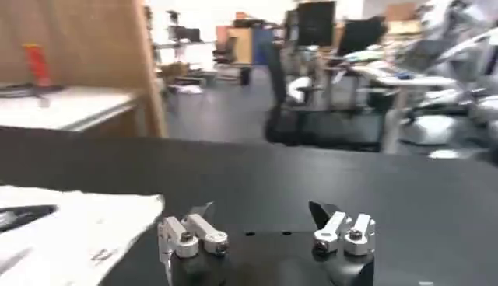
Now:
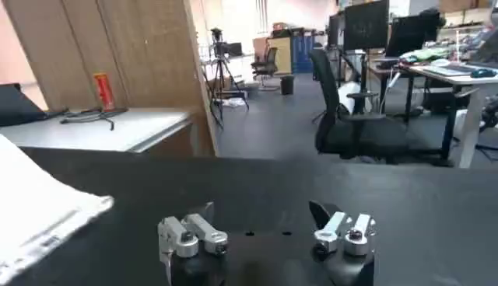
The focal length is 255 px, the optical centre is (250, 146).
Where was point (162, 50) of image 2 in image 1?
[107, 27]
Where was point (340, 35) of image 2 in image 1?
[295, 31]
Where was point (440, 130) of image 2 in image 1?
[377, 126]
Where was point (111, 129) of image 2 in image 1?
[45, 107]
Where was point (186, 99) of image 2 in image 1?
[132, 81]
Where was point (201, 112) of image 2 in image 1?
[147, 95]
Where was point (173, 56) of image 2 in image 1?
[119, 34]
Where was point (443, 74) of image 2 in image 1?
[376, 75]
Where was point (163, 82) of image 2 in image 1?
[107, 61]
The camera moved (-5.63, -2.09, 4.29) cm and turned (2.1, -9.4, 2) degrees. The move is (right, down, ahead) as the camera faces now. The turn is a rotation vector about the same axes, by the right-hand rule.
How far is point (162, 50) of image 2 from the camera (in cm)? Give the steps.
Same point in image 1: (107, 27)
Lens distortion: small
Without the rotation = (107, 27) rotated by (-2.1, 9.4, -2) degrees = (156, 50)
Shift in x = 156 − 162 = -6 px, too small to triangulate
Depth ≈ 142.9 cm
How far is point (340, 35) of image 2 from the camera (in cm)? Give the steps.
Same point in image 1: (295, 31)
Lens distortion: small
Without the rotation = (295, 31) rotated by (-2.1, 9.4, -2) degrees = (335, 35)
Shift in x = 335 − 340 = -5 px, too small to triangulate
Depth ≈ 298.5 cm
